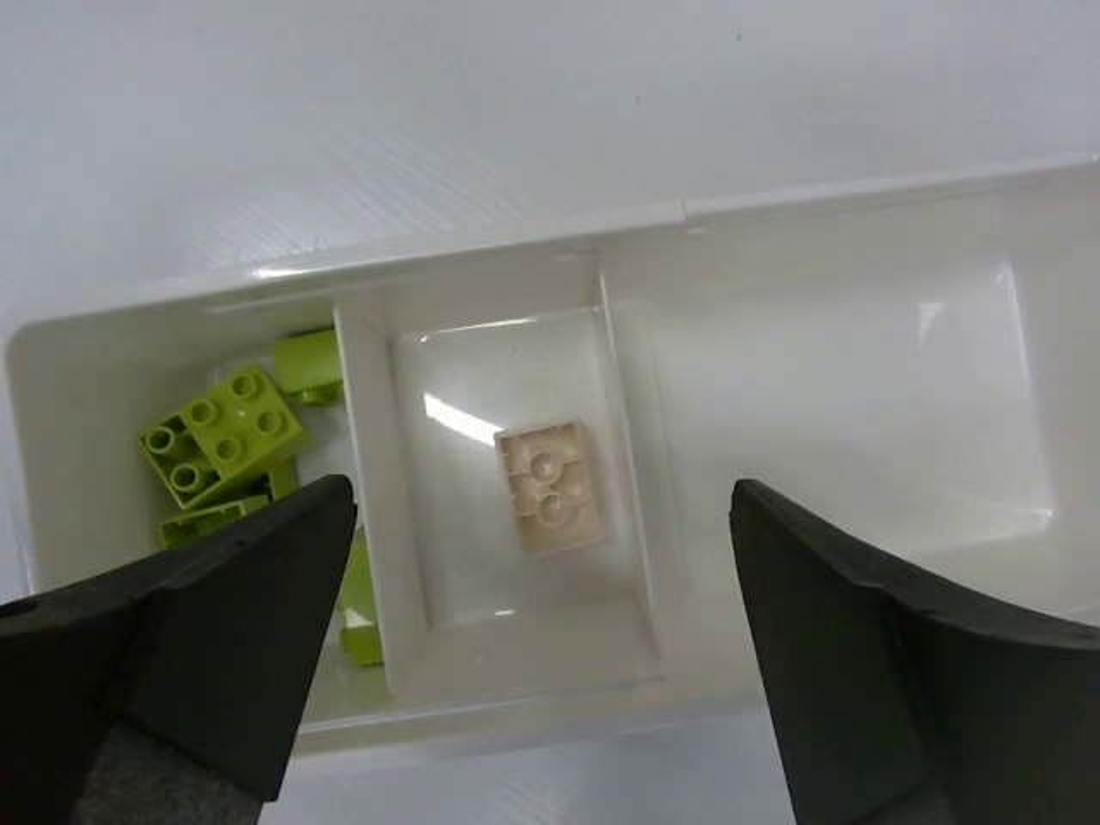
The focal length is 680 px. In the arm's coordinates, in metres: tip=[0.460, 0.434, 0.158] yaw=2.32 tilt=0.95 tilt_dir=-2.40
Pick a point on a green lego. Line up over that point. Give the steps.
Green lego: at (238, 430)
Spot straight below the gripper: (546, 478)
Error right in the picture ≈ -0.105 m
Error up in the picture ≈ 0.016 m
Picture right, in the arm's axes = (cos(yaw), sin(yaw)) = (cos(2.32), sin(2.32)) = (-0.681, 0.732)
Picture up, in the arm's axes = (-sin(yaw), cos(yaw)) = (-0.732, -0.681)
Move = error right * picture right + error up * picture up = -0.105 * (-0.681, 0.732) + 0.016 * (-0.732, -0.681) = (0.060, -0.088) m
Goal = tip + move = (0.460, 0.434) + (0.060, -0.088) = (0.520, 0.346) m
Distance to move = sqrt(0.060^2 + (-0.088)^2) = 0.107 m
Already lined up (within 0.02 m)? 0.107 >= 0.02, so no
